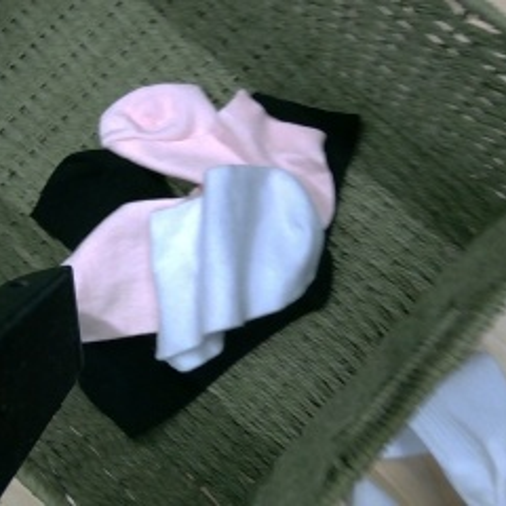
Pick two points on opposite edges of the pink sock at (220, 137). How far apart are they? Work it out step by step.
Actual span ≈ 14.6 cm
Endpoints: (117, 103), (329, 173)
Apparent span = √((329 − 117)² + (173 − 103)²) = 223 px
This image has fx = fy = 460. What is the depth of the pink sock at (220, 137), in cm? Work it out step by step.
Distance = focal length × actual span / apparent span = 460 × 14.6 / 223 = 30.1 cm
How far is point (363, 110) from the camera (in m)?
0.300
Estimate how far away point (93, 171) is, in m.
0.291
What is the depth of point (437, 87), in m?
0.236
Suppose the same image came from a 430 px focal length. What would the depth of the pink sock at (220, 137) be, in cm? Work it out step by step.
Distance = focal length × actual span / apparent span = 430 × 14.6 / 223 = 28.2 cm
